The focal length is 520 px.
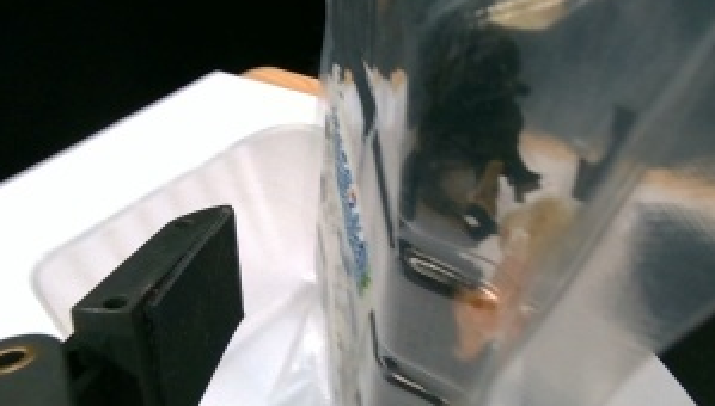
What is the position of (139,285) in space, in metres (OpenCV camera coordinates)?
(-0.029, 0.011, 0.072)

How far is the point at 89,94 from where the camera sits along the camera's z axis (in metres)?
1.012

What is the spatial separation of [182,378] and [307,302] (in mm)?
199

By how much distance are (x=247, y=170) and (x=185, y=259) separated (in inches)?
6.49

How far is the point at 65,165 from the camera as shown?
1.465 feet

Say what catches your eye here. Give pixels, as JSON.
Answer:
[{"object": "clear plastic bag", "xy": [551, 170]}]

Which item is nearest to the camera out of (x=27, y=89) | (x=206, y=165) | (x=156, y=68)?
(x=206, y=165)

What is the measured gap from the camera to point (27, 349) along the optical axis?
64mm

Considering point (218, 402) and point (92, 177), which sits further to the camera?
point (92, 177)

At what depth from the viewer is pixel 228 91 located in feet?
1.653

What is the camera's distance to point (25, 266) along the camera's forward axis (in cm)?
34.5

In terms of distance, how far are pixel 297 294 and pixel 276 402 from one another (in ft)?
0.205

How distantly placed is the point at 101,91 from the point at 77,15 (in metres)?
0.139

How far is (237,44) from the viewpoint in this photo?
1245 millimetres

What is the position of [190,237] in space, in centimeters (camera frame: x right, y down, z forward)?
(-2.7, 0.6, 8.7)

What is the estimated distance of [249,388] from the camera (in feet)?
0.790

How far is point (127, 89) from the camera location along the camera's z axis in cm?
106.9

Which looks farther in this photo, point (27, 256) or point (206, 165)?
point (27, 256)
